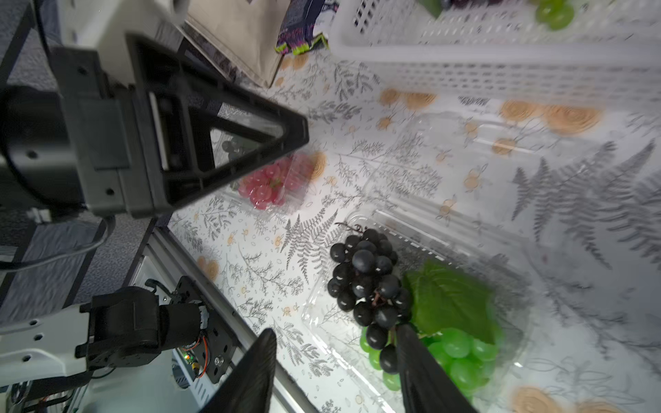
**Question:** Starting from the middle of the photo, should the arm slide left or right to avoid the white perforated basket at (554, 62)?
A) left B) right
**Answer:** A

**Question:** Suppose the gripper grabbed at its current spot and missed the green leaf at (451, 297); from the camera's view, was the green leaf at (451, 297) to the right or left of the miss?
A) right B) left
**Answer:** A

